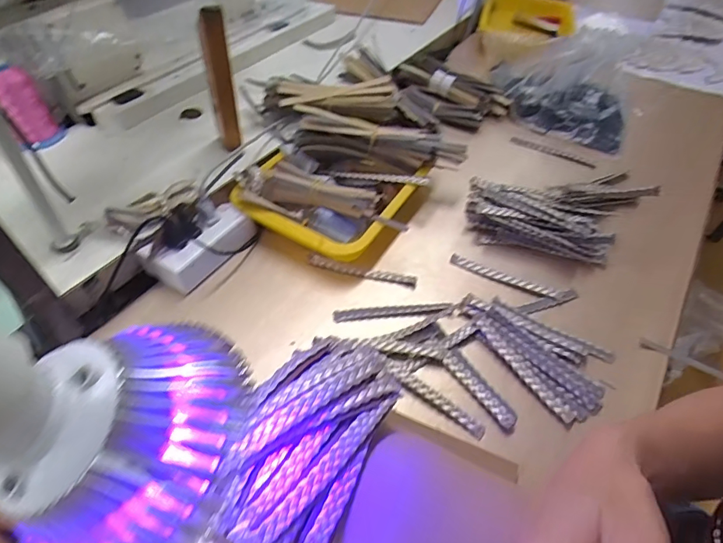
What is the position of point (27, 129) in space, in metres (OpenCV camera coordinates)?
(-0.472, -0.200, 0.635)

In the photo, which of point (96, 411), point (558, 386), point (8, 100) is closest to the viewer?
point (96, 411)

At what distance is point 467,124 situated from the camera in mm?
765

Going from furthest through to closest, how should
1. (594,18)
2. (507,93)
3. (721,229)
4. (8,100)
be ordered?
(721,229), (594,18), (507,93), (8,100)

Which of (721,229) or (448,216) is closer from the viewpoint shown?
(448,216)

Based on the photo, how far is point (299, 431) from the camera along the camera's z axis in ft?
0.93

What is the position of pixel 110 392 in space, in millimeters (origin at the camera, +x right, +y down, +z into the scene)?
(-73, 35, 131)

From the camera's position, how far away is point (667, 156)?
33.54 inches

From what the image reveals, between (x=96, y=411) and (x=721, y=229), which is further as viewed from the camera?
(x=721, y=229)

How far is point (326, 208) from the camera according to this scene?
0.58m

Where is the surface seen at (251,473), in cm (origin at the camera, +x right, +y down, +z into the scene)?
(-7.0, 12.7, 28.3)

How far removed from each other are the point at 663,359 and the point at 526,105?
0.49 meters

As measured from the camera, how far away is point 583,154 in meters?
0.71

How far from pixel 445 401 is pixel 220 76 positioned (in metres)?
0.47

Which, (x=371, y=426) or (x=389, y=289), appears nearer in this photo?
(x=371, y=426)

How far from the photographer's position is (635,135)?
783 mm

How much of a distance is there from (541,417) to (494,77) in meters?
0.69

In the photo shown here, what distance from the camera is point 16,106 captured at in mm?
614

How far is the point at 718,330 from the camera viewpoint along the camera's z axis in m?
1.25

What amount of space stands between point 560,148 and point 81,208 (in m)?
0.70

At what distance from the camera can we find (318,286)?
542mm

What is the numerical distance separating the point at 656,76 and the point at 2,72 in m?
1.14

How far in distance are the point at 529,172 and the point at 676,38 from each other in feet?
2.05
